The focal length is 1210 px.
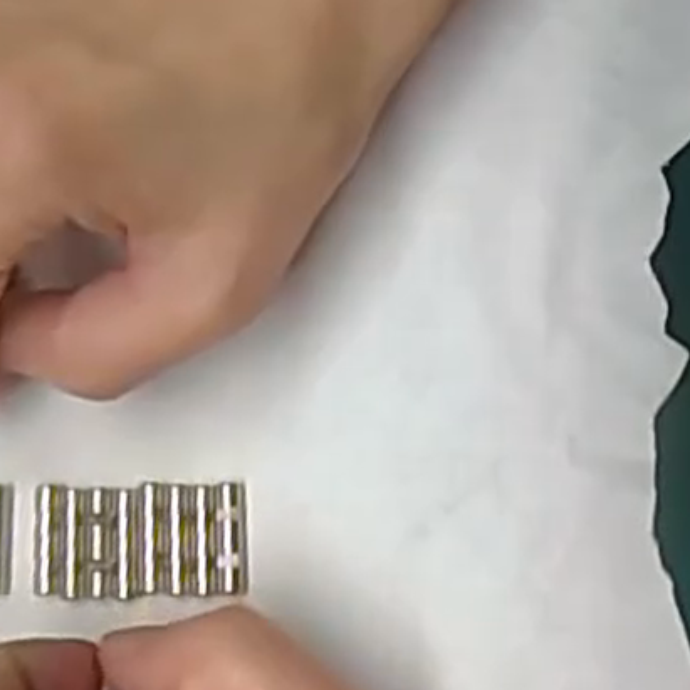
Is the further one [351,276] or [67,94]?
[351,276]

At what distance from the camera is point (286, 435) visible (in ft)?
0.798

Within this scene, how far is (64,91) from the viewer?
180 mm

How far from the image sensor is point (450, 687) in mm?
232

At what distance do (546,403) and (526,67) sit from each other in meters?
0.070

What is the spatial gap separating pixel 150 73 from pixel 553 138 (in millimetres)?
92

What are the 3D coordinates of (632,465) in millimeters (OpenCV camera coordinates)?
(55, 23, 232)

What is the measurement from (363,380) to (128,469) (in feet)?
0.160

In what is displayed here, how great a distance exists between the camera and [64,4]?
19.1cm

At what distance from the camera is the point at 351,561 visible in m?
0.238

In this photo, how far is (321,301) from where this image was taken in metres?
0.247

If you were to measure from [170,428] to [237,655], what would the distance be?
0.055 m

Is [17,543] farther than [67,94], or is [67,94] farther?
[17,543]

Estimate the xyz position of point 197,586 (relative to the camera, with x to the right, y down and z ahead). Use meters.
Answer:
(-0.027, 0.044, 0.238)

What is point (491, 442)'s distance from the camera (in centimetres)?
23.6

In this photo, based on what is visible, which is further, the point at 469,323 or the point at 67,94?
the point at 469,323

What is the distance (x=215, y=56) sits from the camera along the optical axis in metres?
0.194

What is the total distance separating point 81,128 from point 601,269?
108 millimetres

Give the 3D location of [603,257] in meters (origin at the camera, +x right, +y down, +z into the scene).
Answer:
(0.052, -0.017, 0.239)

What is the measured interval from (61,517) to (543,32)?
5.36 inches

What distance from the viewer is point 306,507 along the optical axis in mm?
241
